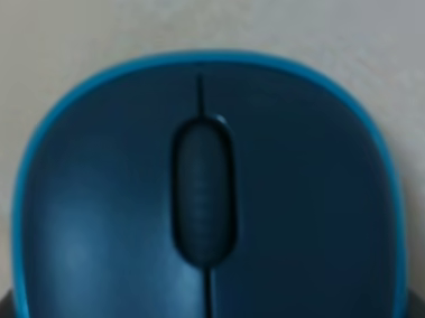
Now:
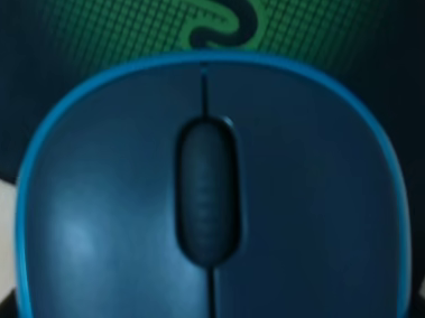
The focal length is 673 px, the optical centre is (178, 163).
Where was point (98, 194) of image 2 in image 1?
moved
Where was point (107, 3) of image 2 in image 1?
out of view
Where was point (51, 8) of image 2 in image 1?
out of view
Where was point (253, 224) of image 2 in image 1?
moved
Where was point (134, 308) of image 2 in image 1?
moved
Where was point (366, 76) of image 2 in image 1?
out of view
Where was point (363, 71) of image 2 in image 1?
out of view
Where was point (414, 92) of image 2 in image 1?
out of view
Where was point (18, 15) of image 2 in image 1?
out of view
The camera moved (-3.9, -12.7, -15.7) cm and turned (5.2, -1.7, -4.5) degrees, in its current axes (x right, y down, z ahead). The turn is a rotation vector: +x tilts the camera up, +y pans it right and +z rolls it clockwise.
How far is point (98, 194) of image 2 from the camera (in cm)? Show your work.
In image 1: it moved, so can't triangulate
Estimated depth ≈ 9.8 cm
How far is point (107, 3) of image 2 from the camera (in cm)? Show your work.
In image 1: out of view, so can't triangulate
Estimated depth ≈ 27.3 cm
